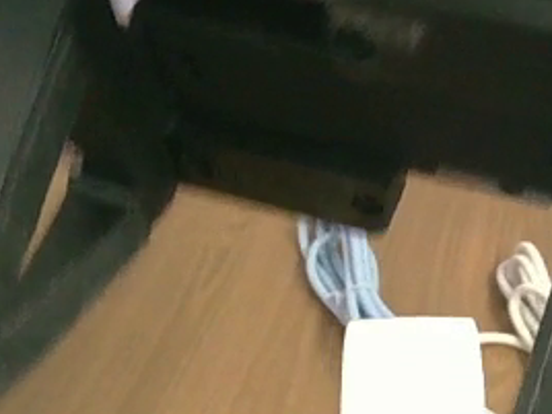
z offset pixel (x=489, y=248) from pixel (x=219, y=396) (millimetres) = 84
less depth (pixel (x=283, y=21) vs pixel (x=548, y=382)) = pixel (x=548, y=382)
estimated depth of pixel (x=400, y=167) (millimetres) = 168
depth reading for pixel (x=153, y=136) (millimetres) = 175
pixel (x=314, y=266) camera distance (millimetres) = 555
